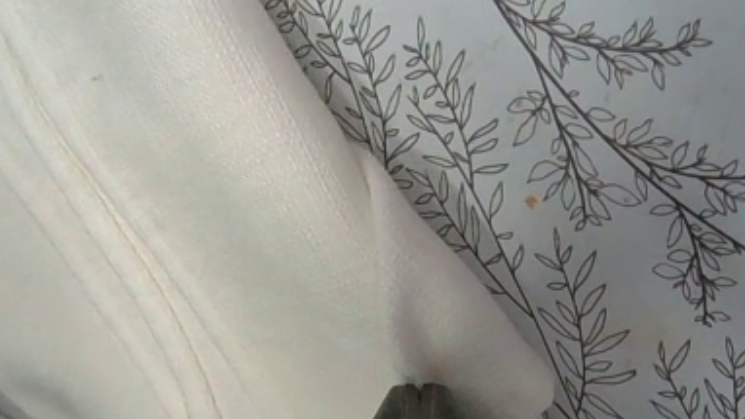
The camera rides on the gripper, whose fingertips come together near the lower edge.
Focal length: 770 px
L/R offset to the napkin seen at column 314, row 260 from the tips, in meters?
Left: 0.021 meters
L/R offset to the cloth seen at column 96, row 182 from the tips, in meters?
Left: 0.076 meters
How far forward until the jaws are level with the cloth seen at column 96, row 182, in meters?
0.056 meters
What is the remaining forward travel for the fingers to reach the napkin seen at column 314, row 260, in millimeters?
24 millimeters
